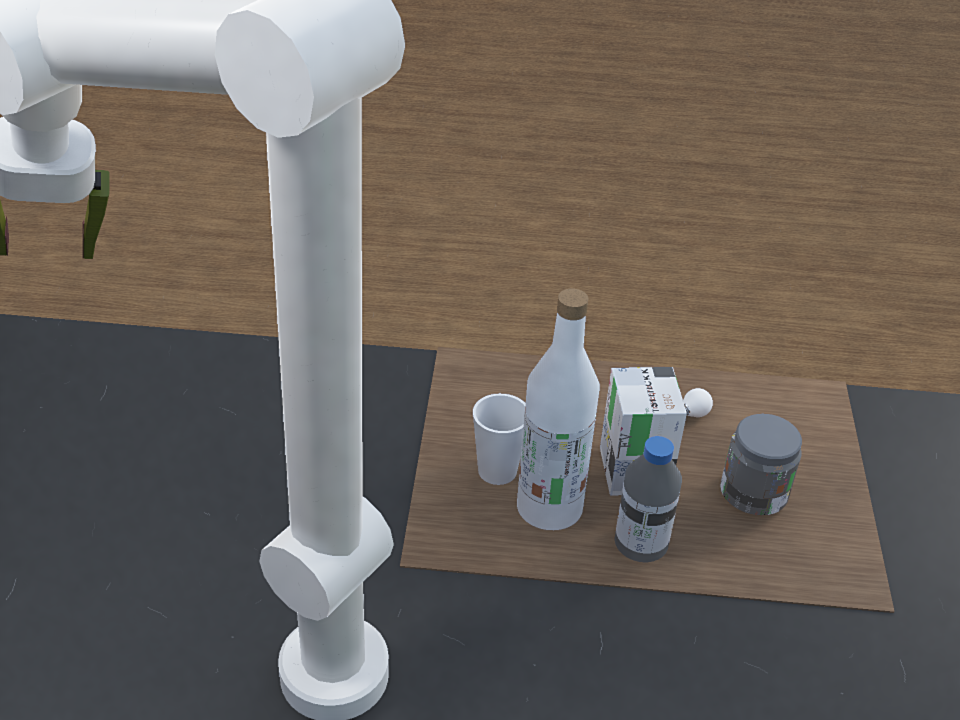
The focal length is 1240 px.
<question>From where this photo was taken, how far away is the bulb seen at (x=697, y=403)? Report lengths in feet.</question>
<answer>5 feet</answer>
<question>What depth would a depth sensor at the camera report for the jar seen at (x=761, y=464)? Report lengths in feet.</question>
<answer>4 feet</answer>
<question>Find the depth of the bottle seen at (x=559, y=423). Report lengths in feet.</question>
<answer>4 feet</answer>
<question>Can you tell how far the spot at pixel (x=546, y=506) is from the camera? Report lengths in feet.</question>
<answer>4 feet</answer>
